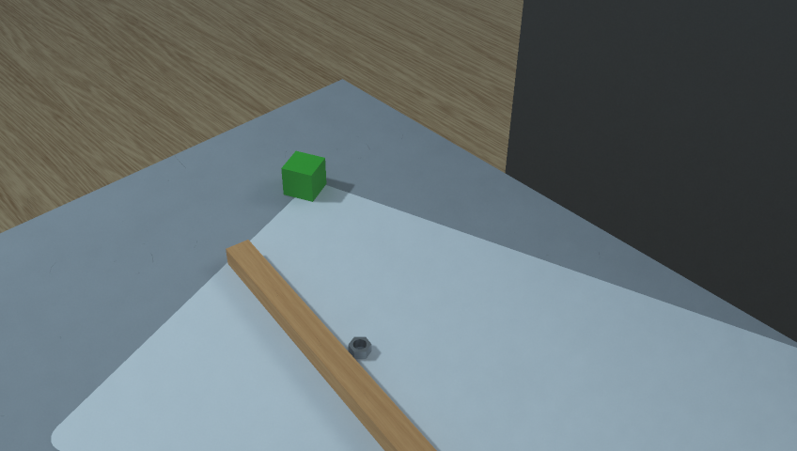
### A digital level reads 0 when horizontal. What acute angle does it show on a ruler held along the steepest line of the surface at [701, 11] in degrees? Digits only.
90

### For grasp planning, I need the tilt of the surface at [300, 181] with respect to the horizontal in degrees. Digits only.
90

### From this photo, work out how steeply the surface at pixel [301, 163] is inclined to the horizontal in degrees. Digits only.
0

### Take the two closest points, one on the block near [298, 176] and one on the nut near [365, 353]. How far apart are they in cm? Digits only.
15.2

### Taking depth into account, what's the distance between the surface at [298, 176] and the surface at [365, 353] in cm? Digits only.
17.3

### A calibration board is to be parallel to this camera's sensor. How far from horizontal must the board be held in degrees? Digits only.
51

